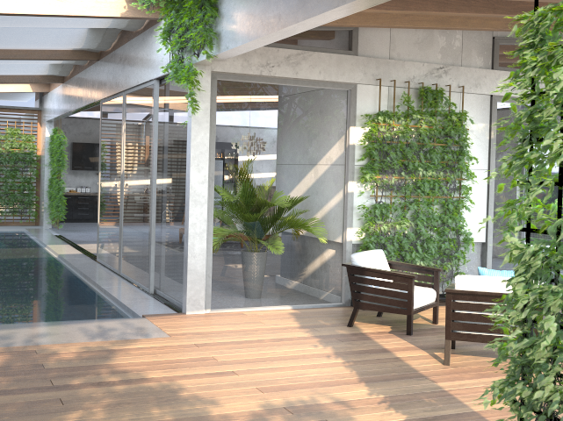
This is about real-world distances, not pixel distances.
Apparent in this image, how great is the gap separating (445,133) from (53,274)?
6.33m

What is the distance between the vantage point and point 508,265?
405 inches

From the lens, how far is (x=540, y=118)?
11.6 ft

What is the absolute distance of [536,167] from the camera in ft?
11.9

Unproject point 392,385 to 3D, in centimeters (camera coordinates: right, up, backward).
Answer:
(83, -131, -584)

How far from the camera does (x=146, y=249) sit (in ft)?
33.4

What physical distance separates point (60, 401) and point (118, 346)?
163 cm

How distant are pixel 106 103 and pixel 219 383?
794 centimetres

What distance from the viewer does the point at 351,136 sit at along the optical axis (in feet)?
30.1

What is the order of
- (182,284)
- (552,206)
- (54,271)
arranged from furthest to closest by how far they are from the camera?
(54,271), (182,284), (552,206)

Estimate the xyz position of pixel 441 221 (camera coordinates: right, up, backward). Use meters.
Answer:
(1.96, -0.13, -9.52)

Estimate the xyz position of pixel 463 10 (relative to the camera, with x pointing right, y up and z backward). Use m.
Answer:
(1.90, 2.10, -8.06)

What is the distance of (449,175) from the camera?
31.6 feet

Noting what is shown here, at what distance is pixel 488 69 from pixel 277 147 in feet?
10.2

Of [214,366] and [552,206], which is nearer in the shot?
[552,206]

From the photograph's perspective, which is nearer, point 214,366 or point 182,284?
point 214,366

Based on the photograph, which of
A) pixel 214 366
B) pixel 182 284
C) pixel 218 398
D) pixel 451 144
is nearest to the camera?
pixel 218 398

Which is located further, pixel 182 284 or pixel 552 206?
pixel 182 284

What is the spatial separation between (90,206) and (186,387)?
17512 millimetres

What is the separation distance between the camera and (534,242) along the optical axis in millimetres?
3682

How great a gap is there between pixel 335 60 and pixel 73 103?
8.34 meters

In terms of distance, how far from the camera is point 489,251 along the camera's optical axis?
10.1m

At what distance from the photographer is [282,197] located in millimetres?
8921
